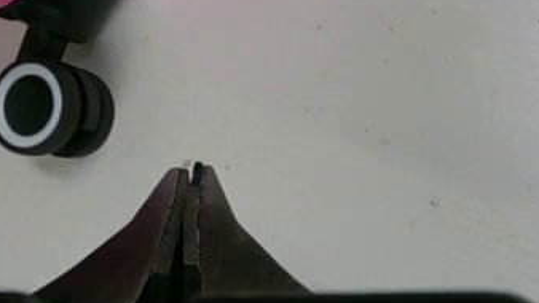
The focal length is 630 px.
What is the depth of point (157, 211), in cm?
11.2
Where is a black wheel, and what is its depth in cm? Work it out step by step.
Position in the image: (37, 110)
Edges: (35, 61), (35, 155)
Size in the image = 155 - 61 = 94 px
Real size ≈ 5.0 cm
Depth = focal length × real size / size in the image = 630 × 5.0 / 94 = 33.5 cm
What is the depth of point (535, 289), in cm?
25.2
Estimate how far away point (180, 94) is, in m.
0.349
